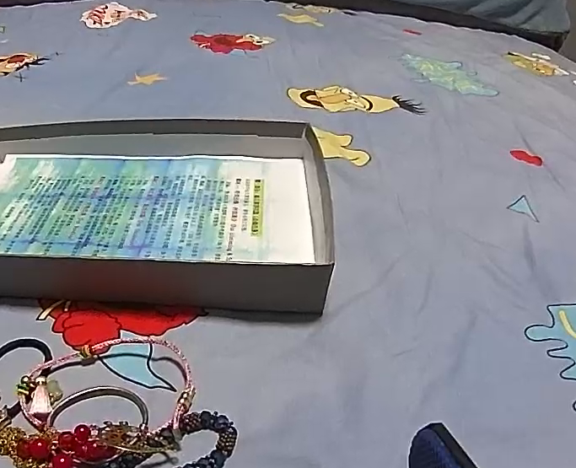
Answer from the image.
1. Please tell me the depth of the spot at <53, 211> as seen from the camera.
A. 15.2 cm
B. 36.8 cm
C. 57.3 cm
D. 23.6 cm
B
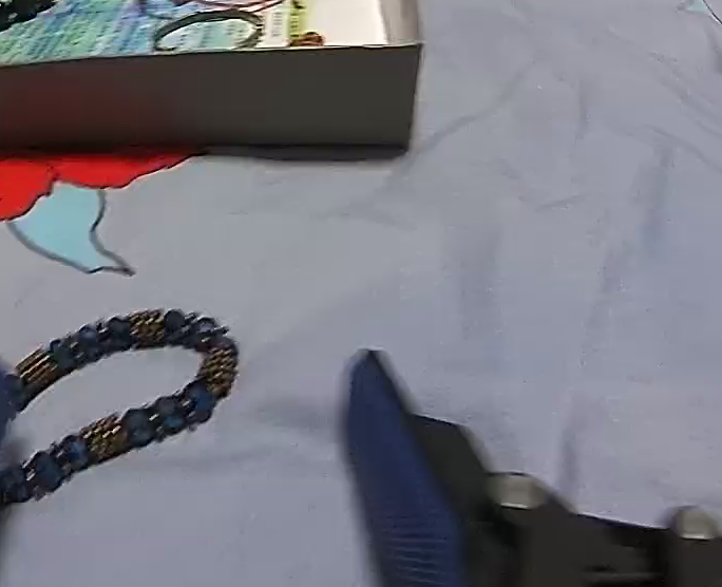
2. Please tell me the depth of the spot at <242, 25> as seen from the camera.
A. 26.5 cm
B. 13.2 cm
A
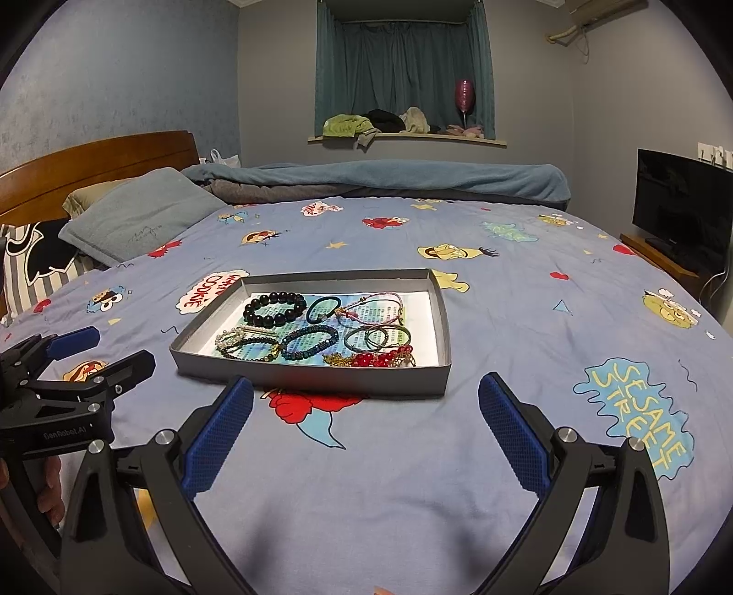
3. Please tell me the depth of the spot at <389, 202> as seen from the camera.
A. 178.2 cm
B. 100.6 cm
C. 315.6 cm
B
